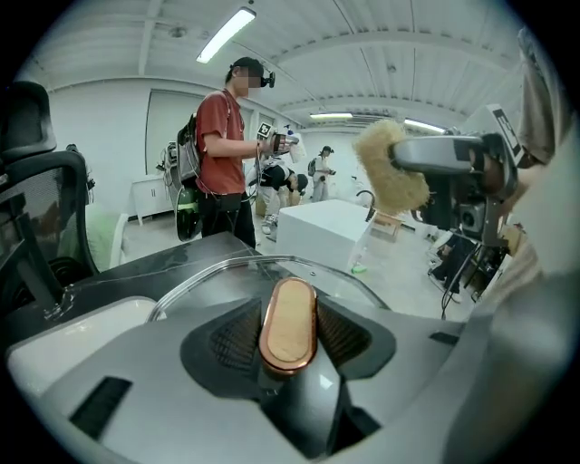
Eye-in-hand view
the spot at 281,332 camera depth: 8.4 cm
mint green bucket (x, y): not in frame
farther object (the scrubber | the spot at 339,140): the spot at 339,140
